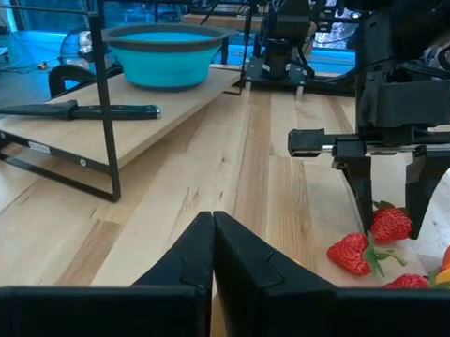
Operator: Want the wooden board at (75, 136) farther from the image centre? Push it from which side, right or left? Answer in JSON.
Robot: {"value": "right"}
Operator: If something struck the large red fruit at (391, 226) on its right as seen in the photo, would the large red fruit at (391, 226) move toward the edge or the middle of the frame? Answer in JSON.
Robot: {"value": "the middle"}
